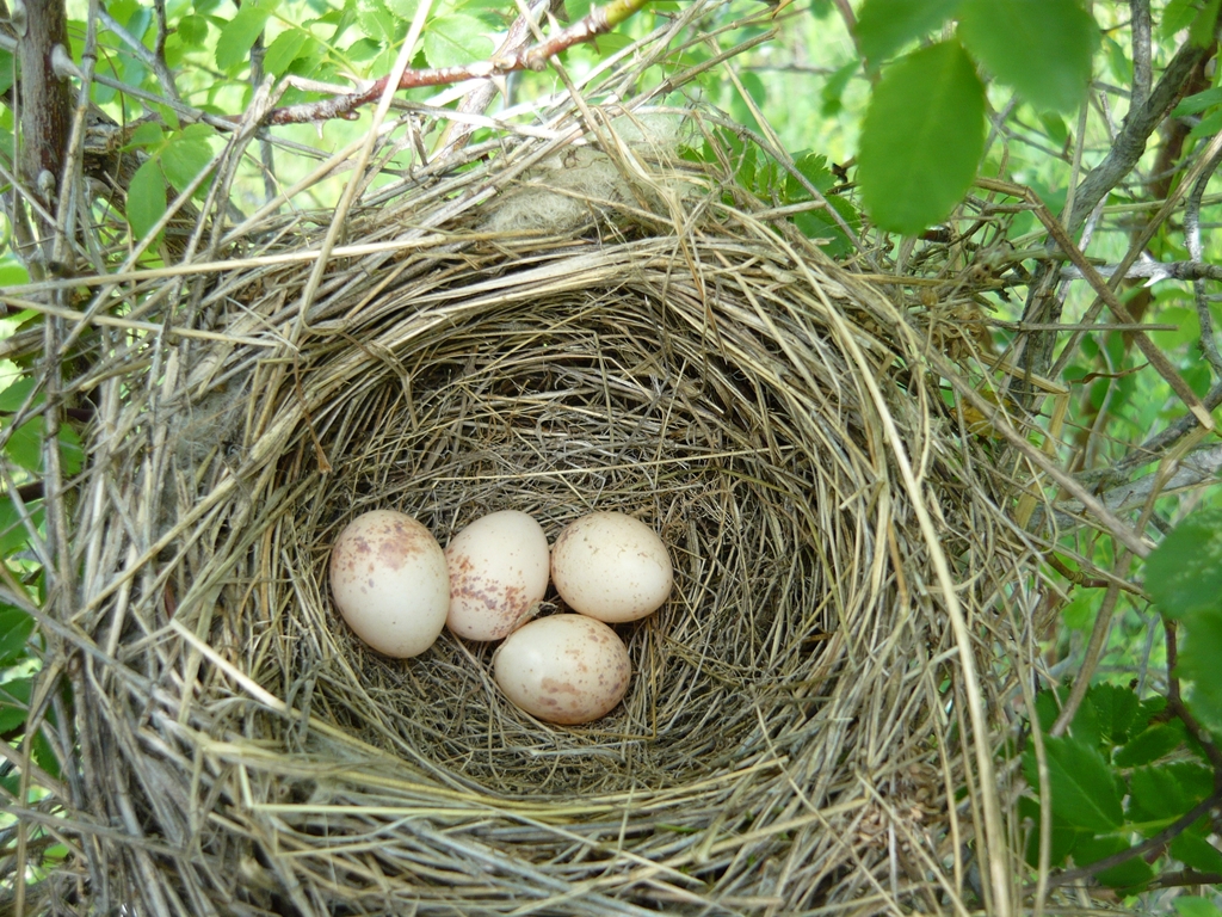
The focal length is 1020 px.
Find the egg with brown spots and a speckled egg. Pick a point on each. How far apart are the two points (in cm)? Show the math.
Egg with brown spots: at (390, 582), depth ≈ 15.4 cm
Speckled egg: at (563, 669), depth ≈ 16.1 cm
Gap across the image ≈ 3.0 cm
Depth gap = 16.1 − 15.4 = 0.7 cm
Total distance = √(gap across the image² + depth gap²) = √(3.0² + 0.7²) = 3.1 cm
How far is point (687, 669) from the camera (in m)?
0.17
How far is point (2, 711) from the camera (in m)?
0.13
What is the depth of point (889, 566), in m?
0.14
